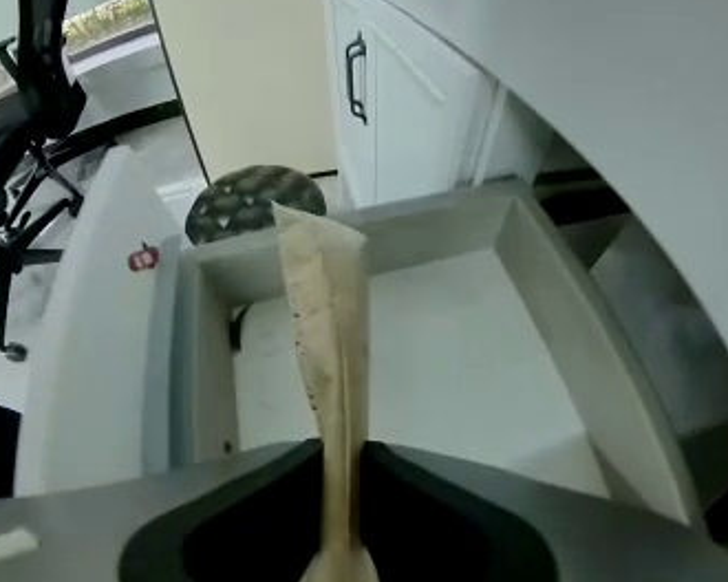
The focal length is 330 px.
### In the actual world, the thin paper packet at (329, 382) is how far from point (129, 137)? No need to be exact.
That's roughly 197 centimeters.

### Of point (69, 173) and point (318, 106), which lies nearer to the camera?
Point (318, 106) is nearer.

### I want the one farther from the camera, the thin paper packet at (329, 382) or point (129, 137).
Point (129, 137) is further away.

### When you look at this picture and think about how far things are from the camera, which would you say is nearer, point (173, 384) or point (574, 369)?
Going with point (173, 384).

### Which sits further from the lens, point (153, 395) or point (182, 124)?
Point (182, 124) is the farther one.

